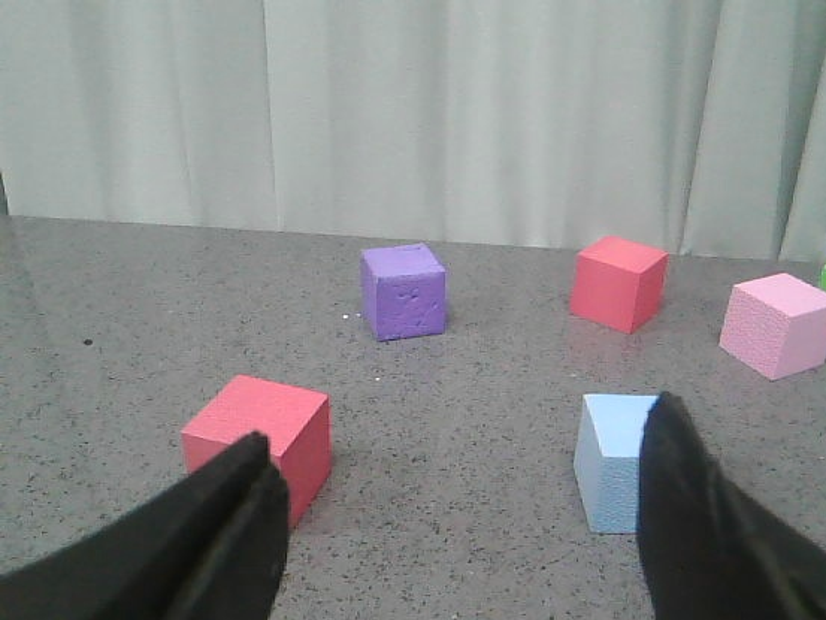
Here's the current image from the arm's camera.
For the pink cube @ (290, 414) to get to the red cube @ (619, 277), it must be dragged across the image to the right.
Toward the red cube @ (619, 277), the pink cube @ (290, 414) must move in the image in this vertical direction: up.
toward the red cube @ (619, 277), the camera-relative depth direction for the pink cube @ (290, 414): farther
